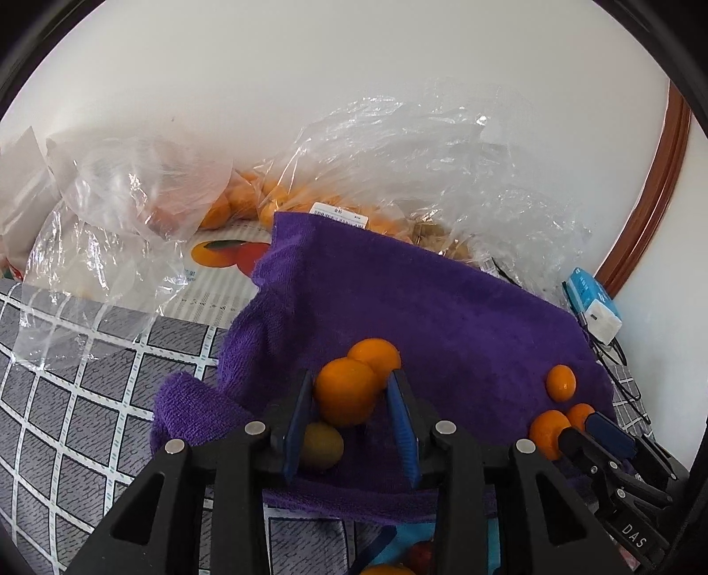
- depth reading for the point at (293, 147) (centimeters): 24.5
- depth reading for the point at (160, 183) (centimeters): 16.6
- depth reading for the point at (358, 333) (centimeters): 18.9
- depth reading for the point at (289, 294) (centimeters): 15.4
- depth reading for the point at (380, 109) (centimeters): 21.7
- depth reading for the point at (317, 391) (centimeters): 11.4
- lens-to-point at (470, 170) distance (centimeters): 28.2
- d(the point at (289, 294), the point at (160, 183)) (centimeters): 15.3
